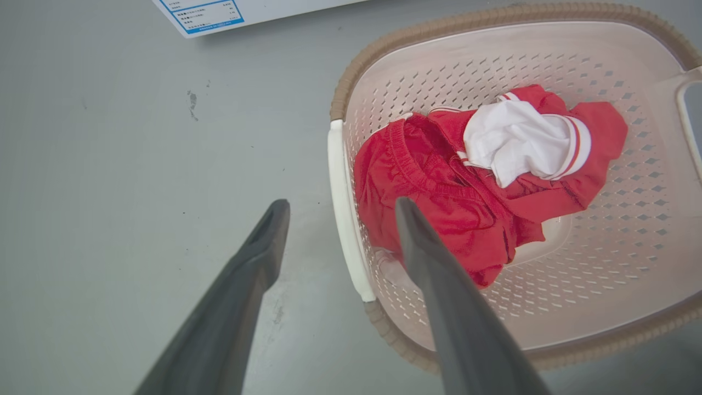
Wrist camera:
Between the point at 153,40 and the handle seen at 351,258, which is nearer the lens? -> Should be the handle seen at 351,258.
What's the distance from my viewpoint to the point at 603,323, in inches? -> Looks like 7.4 in.
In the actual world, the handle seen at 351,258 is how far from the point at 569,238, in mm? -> Roughly 306 mm in a straight line.
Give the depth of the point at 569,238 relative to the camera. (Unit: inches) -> The point at 569,238 sits about 12.4 in away.
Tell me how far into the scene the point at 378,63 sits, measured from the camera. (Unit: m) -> The depth is 0.198 m.
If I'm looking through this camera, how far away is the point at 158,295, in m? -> The camera is 0.336 m from the point at 158,295.
